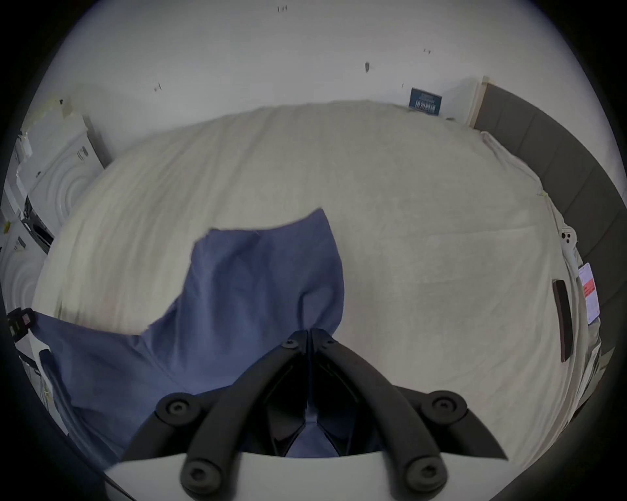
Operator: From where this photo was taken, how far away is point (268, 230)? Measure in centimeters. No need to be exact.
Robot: 19 centimeters
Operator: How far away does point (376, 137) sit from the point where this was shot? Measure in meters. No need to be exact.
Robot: 0.34 meters
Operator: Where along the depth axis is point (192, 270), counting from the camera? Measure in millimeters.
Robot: 166 millimeters
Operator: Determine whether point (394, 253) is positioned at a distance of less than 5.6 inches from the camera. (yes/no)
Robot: no
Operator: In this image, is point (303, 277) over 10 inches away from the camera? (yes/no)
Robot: no
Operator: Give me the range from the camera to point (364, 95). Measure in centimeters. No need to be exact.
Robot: 61 centimeters
